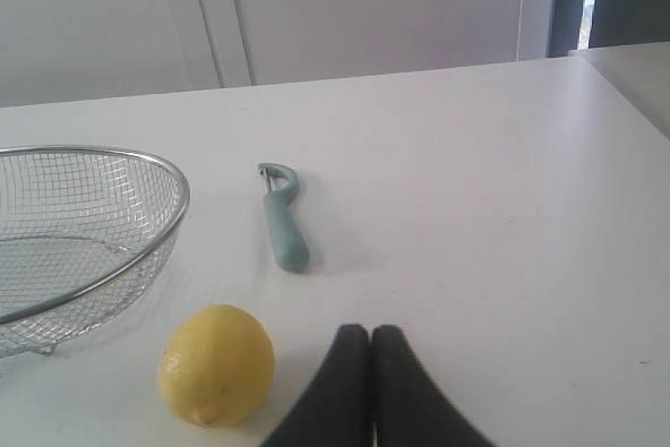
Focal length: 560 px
how far sideways is the yellow lemon located at (216, 366) from the tool tip
Answer in mm. No need to be exact. Leave out the unit. Positive means right. Answer: -71
Does the teal-handled peeler located at (282, 218) lie left or right of the jaws? Answer: left
Compute the distance along the gripper's forward axis from the finger tips to the yellow lemon located at (216, 366). Answer in mm. No need to be exact. Leave out the unit. Answer: 132
Report the depth value at the teal-handled peeler located at (282, 218). Answer in mm. No need to be exact. Leave out the unit. Answer: 440
